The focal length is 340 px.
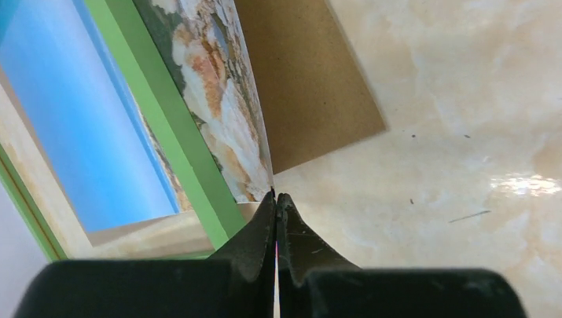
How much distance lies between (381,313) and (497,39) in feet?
0.485

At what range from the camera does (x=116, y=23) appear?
20.9cm

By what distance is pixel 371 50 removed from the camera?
0.166m

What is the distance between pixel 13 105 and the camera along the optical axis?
413 mm

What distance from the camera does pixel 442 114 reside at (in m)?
0.160

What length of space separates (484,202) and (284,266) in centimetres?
13.2

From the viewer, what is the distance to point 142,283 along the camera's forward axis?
0.032m

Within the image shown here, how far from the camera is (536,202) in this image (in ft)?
0.498

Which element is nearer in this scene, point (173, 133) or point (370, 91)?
point (370, 91)

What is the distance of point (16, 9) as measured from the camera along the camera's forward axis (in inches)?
12.28

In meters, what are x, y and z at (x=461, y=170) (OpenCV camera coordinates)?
(0.087, 0.006, 0.164)

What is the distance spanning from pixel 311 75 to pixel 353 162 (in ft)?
0.176

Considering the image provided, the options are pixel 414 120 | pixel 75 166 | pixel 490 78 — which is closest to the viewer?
pixel 490 78

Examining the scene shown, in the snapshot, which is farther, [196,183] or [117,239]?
[117,239]

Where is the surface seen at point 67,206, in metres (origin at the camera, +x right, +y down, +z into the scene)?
(-0.280, 0.062, 0.439)

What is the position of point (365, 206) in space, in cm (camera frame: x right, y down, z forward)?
(4.9, 2.8, 20.0)

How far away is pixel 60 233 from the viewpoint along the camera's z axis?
0.492 meters

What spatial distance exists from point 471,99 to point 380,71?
43 mm

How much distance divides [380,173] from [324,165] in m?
0.034

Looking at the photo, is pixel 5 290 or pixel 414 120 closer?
pixel 414 120

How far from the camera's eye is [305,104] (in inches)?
7.63

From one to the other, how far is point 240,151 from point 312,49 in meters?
0.079

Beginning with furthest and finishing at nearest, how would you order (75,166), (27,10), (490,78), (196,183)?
(75,166), (27,10), (196,183), (490,78)
